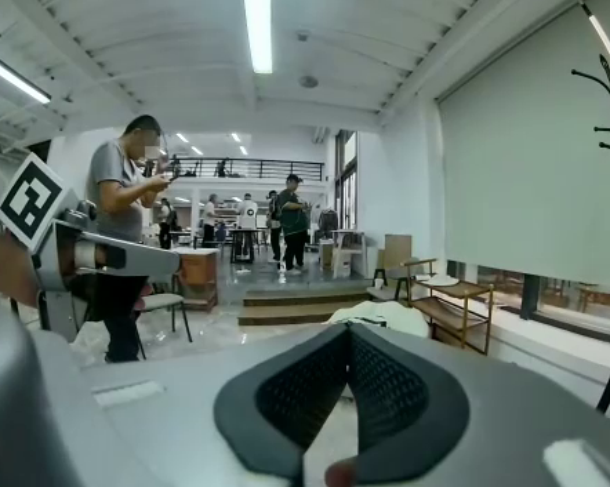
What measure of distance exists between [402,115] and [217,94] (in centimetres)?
246.1

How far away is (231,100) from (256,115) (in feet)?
1.406

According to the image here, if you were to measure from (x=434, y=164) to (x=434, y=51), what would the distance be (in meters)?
1.151

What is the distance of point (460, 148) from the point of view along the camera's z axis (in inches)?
57.78

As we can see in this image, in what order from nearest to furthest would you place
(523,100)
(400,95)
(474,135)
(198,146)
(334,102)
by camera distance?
(523,100)
(474,135)
(400,95)
(334,102)
(198,146)

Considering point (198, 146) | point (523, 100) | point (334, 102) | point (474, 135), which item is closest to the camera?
point (523, 100)

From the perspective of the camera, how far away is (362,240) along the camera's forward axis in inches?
118.57

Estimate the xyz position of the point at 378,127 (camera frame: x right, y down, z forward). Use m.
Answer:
(1.047, -1.727, 2.670)

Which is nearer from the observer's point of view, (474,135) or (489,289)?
(489,289)

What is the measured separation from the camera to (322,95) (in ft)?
7.702

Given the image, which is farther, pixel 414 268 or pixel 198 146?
pixel 198 146

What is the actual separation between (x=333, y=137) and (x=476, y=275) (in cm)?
467.6

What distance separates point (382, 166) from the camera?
2774mm

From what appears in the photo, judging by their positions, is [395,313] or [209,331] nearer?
[395,313]

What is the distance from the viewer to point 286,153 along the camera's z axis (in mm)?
4976

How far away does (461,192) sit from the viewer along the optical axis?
4.994 ft

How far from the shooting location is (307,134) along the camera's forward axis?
494.9cm

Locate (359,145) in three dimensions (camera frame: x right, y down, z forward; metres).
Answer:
(1.041, -1.965, 3.785)

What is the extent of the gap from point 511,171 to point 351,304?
2.190m

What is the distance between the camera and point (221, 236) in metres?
4.977

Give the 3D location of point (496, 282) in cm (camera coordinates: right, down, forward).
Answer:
(162.2, 39.1, 134.1)

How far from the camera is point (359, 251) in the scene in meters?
3.010

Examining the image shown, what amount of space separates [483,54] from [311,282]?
3314 millimetres
